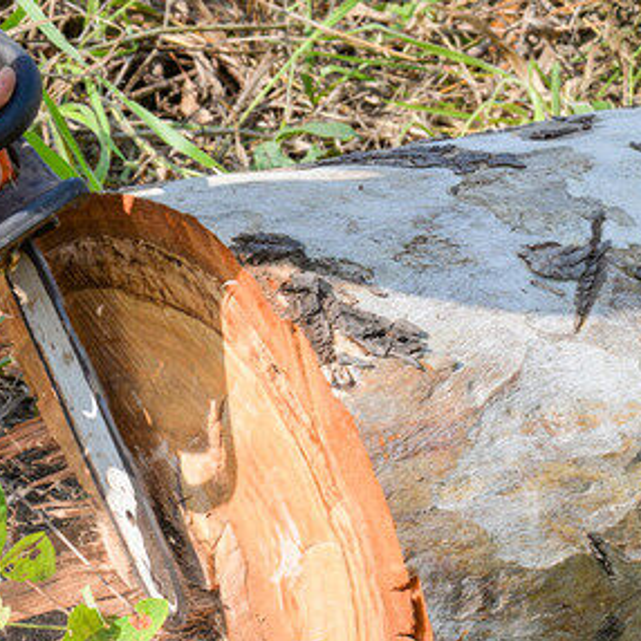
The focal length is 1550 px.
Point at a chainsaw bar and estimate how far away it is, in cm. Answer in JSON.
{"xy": [95, 429], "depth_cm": 106.0}
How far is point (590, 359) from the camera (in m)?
0.847
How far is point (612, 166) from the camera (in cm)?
96.6
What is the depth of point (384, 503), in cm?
81.5
